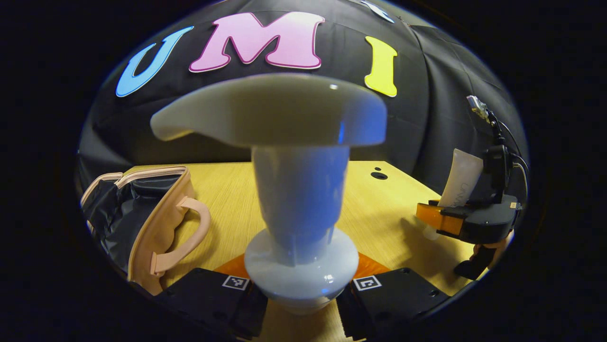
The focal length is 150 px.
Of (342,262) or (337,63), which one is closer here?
(342,262)

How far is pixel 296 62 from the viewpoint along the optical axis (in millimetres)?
307

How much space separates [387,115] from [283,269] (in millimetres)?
593

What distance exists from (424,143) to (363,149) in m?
0.381

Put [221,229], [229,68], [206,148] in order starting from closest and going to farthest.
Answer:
[221,229], [229,68], [206,148]

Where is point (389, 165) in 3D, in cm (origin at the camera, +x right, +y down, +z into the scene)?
(33.2, -3.9, 55.8)

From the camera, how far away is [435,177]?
54.0 cm

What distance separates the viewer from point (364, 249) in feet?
0.652

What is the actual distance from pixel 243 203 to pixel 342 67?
1.614 ft

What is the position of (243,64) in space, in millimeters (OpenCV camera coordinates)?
(-164, -319, 270)

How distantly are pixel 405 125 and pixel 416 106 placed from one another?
125 millimetres

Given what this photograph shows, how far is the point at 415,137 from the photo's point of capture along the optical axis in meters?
0.561

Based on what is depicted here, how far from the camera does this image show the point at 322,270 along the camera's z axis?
7.7 centimetres

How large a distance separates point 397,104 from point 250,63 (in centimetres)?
52.0

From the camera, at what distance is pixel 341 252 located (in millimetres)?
87

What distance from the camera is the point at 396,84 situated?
1.315 ft

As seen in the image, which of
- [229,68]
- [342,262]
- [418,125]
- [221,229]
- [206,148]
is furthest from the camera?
[418,125]

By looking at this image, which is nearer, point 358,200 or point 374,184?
point 358,200

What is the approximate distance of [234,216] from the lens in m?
0.249

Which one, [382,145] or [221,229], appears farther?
[382,145]

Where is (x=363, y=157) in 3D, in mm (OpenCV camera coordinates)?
(220, -74, 568)

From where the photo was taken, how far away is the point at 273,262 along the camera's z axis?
0.081m

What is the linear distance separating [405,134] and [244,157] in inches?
25.36
